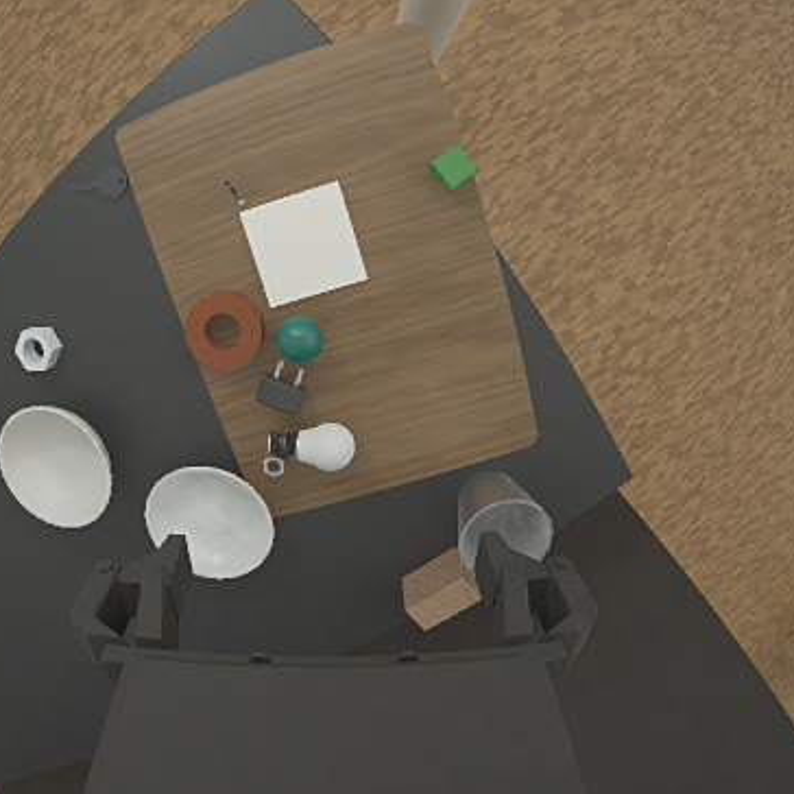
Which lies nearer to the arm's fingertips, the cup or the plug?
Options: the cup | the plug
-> the plug
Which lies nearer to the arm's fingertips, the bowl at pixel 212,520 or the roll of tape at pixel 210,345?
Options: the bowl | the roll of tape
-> the roll of tape
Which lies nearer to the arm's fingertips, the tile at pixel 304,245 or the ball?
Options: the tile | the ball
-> the ball
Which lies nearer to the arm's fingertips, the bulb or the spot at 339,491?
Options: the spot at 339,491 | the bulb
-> the bulb
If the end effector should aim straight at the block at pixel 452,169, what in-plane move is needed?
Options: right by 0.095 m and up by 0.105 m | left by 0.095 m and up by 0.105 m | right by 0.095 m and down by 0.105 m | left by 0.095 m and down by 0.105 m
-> right by 0.095 m and up by 0.105 m
